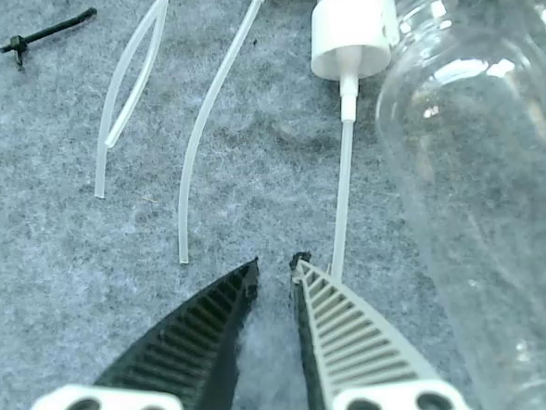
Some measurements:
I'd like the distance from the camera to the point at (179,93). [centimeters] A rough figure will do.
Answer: 15 cm.
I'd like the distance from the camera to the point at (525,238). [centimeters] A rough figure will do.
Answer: 12 cm.
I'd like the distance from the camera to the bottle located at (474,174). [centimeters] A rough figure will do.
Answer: 12 cm.
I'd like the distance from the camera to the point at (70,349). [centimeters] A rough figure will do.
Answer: 15 cm.
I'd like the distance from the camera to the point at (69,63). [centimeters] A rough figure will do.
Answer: 16 cm.
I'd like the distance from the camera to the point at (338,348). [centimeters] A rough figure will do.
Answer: 9 cm.
